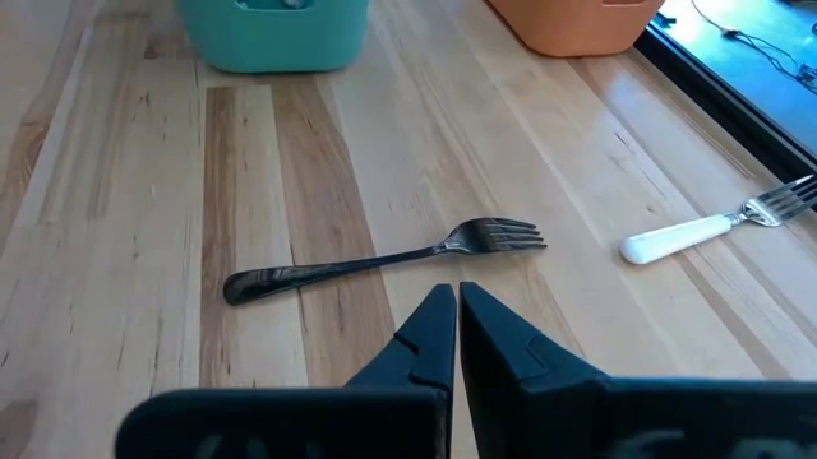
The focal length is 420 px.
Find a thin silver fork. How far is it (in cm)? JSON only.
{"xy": [480, 236], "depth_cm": 23.0}
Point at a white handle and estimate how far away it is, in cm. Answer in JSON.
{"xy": [645, 247], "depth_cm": 24.6}
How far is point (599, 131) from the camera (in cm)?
32.4
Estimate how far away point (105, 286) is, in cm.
19.3
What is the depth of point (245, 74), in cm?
30.9
